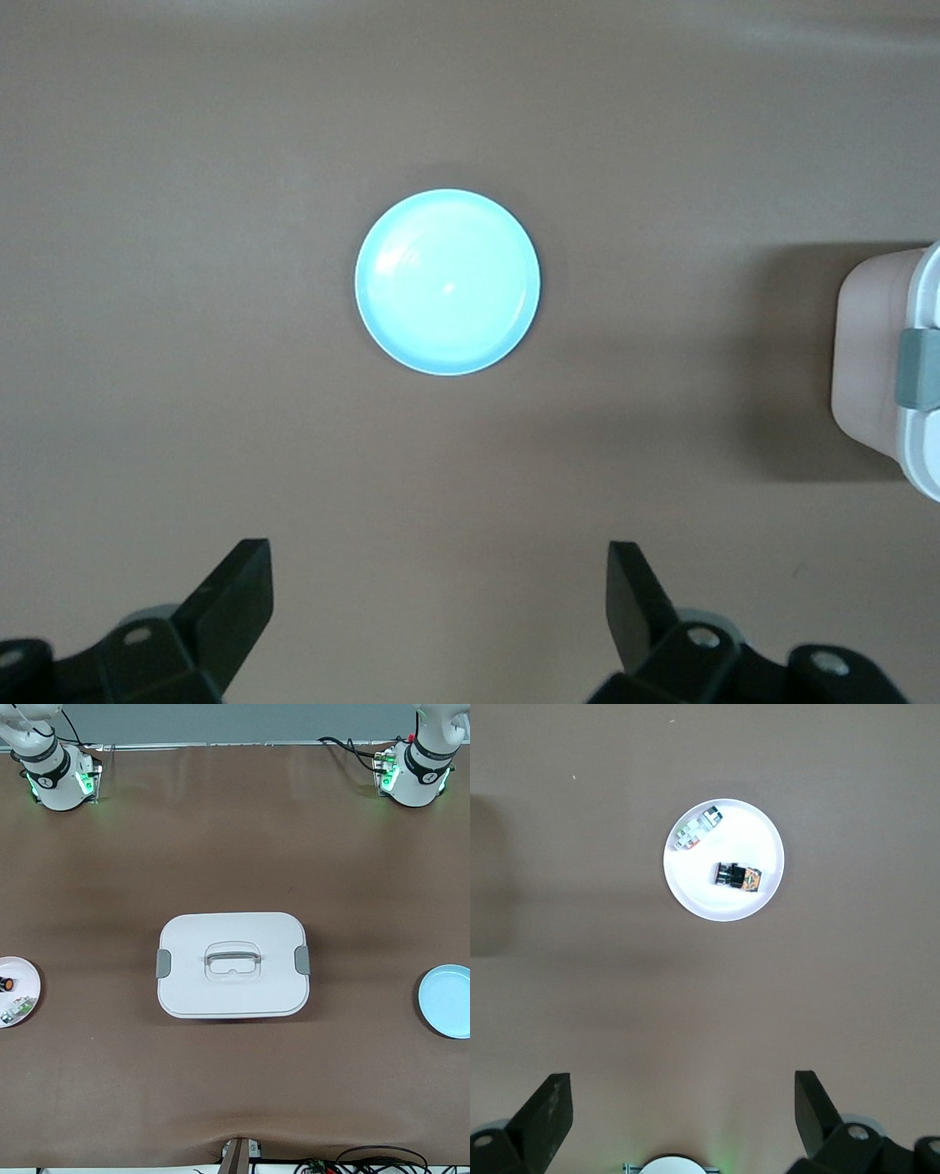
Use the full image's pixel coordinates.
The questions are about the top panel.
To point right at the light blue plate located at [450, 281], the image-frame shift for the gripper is up.
